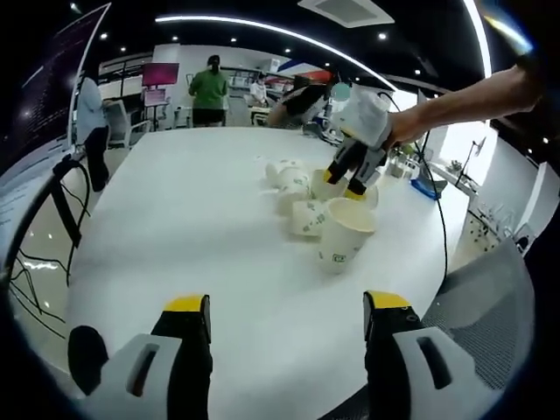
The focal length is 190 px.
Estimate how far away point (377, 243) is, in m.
0.325
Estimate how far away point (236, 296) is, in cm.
19.9
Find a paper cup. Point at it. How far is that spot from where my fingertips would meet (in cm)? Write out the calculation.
Where the fingertips would meet: pixel (280, 283), depth ~ 12.4 cm
Paper cup: pixel (348, 219), depth ~ 25.1 cm
Ahead = object depth - fingertip depth = 25.1 - 12.4 = 12.7 cm
Right of the fingertips ~ 9.3 cm
Down from the fingertips ~ -3.9 cm
Distance = sqrt(ahead**2 + right**2 + down**2) = sqrt(12.7**2 + 9.3**2 + (-3.9)**2) = 16.2 cm
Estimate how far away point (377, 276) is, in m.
0.254
